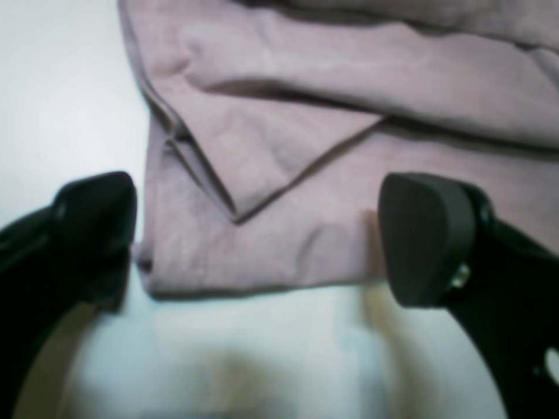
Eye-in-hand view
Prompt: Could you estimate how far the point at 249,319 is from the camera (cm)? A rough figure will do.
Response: 12

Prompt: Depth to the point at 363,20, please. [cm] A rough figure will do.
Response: 17

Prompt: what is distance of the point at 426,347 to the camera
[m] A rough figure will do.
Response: 0.15

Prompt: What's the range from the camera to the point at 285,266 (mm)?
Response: 111

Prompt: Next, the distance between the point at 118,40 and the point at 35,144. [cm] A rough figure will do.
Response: 5

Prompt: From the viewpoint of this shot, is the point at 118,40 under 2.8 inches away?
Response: No

